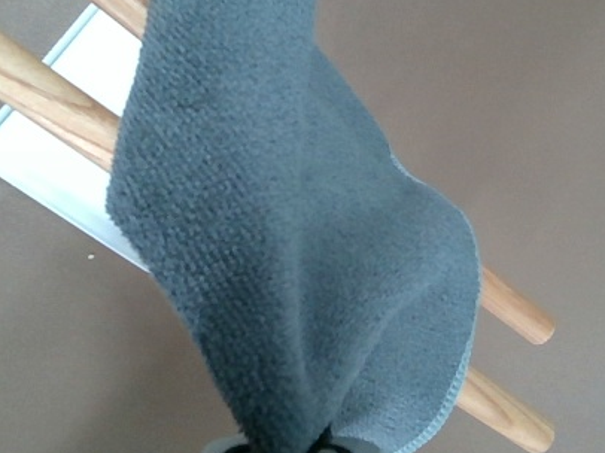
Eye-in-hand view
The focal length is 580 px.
Operator: Point 435,389 is how far from the camera? In centimeters, please.
Robot: 15.9 centimetres
Operator: Okay, point 210,182 versus point 330,233: which one's closer to the camera?
Robot: Point 210,182
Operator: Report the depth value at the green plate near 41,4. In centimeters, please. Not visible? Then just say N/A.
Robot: N/A
Operator: Where in the image do you see the towel, and how far from the camera (in centimeters)? Not visible? Then just say N/A.
Robot: 280,219, 12.3 centimetres
